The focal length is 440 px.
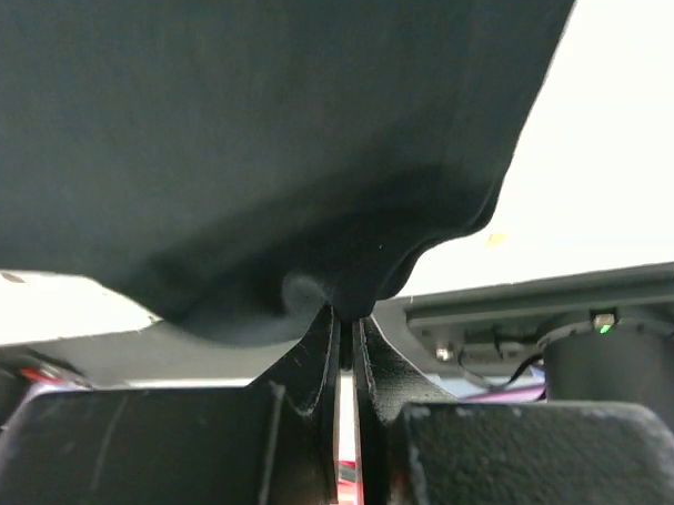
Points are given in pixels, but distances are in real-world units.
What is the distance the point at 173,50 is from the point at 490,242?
0.140 metres

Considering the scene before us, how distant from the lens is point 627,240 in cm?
17.2

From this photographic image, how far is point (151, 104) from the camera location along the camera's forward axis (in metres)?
0.151

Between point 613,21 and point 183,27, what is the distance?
0.372 ft

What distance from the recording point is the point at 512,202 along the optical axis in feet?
0.539

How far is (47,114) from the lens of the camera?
16.1 centimetres

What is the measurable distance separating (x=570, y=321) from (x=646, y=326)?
0.032m

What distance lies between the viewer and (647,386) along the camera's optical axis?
0.590ft

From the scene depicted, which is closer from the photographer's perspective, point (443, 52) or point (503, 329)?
point (443, 52)

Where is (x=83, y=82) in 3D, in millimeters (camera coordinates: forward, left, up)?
(147, 84, 56)

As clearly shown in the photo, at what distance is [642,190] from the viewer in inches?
5.86

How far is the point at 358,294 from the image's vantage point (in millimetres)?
146

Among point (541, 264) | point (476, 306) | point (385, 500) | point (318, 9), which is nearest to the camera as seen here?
point (385, 500)

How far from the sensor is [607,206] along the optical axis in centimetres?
15.8

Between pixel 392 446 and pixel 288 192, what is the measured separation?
0.146 meters

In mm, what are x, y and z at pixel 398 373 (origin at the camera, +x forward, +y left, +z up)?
(84, -12, -23)

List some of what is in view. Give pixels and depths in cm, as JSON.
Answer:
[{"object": "cloth", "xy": [264, 130], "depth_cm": 15.2}]
